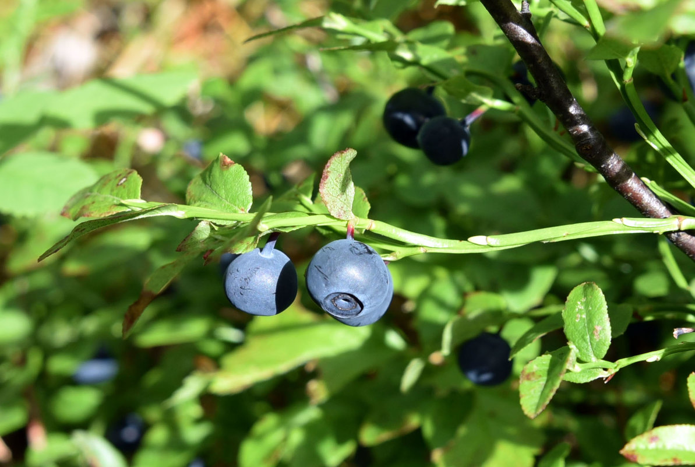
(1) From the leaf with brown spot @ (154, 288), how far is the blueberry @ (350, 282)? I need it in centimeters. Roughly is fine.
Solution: 2 cm
